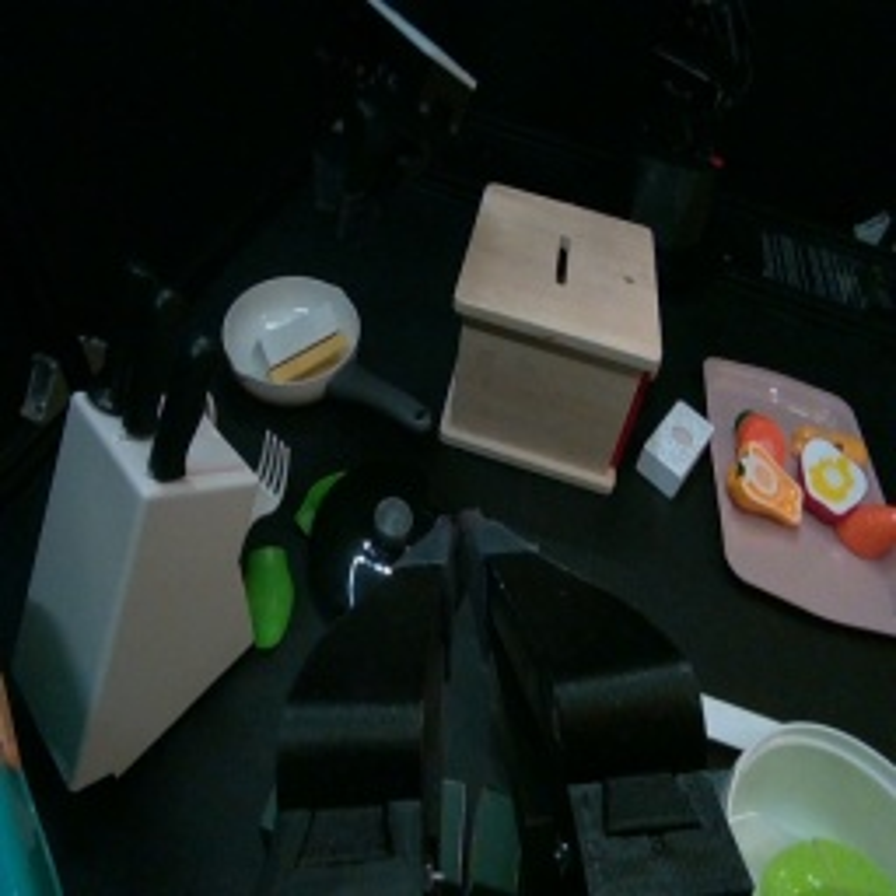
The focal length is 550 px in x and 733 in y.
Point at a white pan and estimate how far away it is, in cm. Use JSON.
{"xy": [274, 302], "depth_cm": 51.0}
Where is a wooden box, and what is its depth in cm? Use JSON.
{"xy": [558, 351], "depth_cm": 40.2}
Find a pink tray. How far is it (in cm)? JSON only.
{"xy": [806, 568], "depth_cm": 43.4}
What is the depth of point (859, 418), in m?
0.547
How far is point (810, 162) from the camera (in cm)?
71.7
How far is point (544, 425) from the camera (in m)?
0.438
